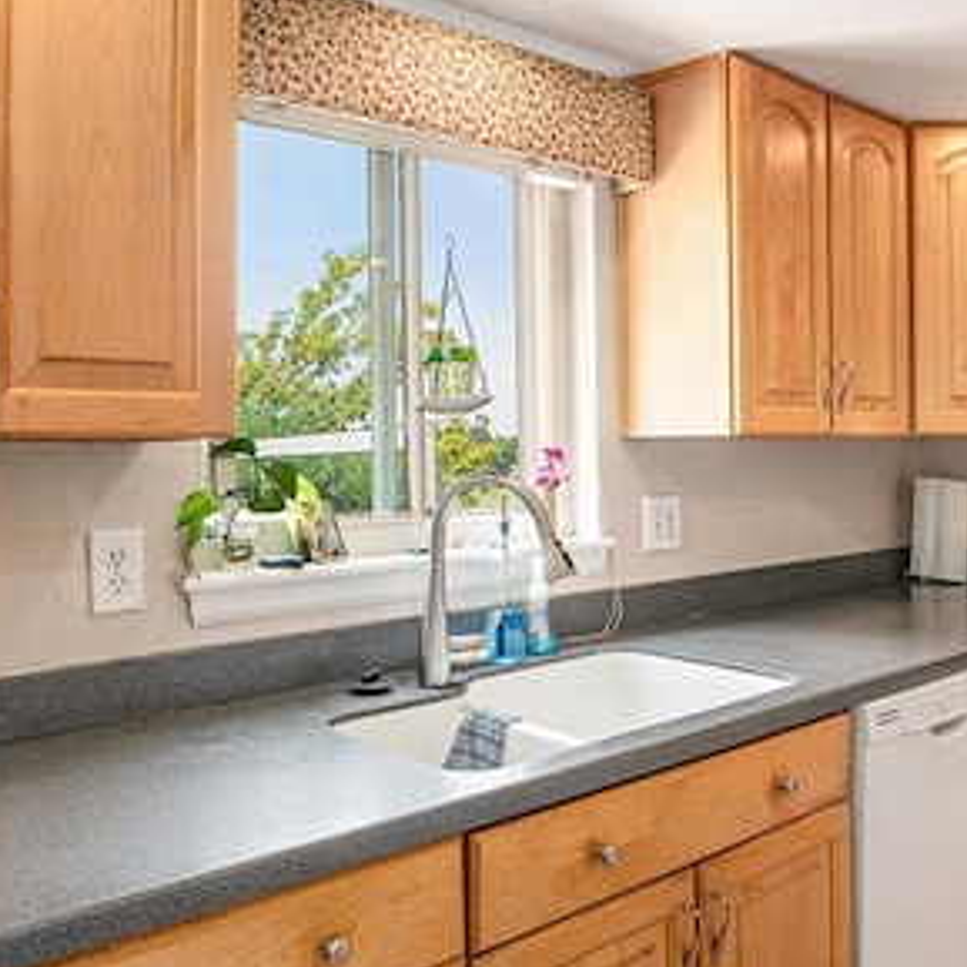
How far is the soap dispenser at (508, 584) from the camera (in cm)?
198.4
